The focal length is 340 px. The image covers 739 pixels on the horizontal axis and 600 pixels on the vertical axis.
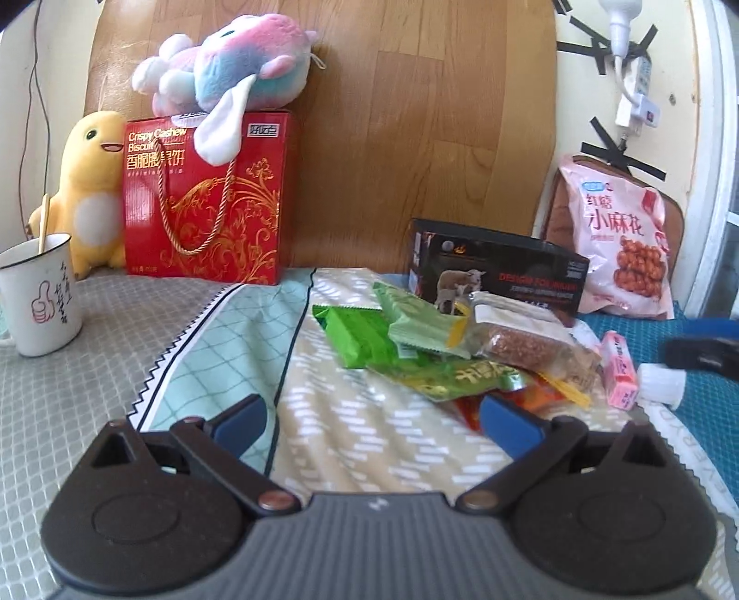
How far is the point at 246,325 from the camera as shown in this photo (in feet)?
0.87

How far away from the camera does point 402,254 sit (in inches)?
19.13

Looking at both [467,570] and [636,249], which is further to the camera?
[636,249]

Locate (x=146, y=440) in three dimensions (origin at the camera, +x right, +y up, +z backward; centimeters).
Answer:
(-6.7, -3.5, -7.9)

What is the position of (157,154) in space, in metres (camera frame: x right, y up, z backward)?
(-0.240, 0.177, -0.287)

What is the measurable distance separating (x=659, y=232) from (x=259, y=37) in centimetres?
59.7

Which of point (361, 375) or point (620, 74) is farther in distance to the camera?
point (620, 74)

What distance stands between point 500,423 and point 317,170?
0.41 metres

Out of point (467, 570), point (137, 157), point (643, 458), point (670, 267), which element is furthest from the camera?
point (670, 267)

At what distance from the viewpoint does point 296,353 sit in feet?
0.80

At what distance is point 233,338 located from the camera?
0.795ft

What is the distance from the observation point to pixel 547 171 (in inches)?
16.91

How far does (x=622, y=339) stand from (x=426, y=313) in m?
0.22

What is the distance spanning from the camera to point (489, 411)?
4.89 inches

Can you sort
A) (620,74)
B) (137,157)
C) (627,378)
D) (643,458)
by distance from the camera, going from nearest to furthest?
1. (643,458)
2. (627,378)
3. (137,157)
4. (620,74)

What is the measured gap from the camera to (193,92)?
0.872 ft

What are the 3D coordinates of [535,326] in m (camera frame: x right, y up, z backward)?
(0.115, -0.006, -0.236)

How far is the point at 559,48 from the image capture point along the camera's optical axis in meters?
0.36

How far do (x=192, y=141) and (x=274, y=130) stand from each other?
0.09 m

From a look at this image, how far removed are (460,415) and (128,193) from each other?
41.4 centimetres

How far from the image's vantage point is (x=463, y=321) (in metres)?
0.25

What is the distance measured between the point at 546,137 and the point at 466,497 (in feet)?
1.65
